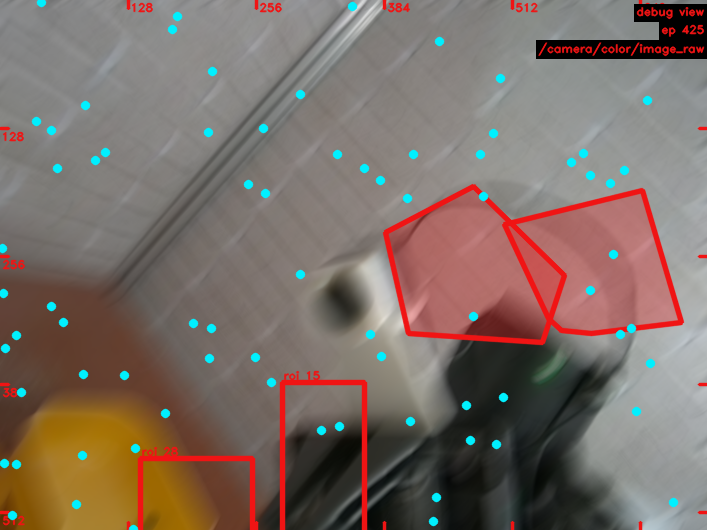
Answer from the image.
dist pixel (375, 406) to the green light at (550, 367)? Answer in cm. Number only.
9.7

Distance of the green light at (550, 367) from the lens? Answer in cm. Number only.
25.0

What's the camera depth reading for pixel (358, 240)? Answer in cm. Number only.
75.3

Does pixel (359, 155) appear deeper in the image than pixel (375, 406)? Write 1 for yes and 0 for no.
1

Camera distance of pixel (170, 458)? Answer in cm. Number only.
48.0

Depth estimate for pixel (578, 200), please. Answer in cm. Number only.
70.0

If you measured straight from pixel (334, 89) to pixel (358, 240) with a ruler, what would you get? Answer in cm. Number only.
23.0

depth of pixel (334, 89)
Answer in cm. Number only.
78.4

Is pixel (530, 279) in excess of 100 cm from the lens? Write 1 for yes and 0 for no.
0

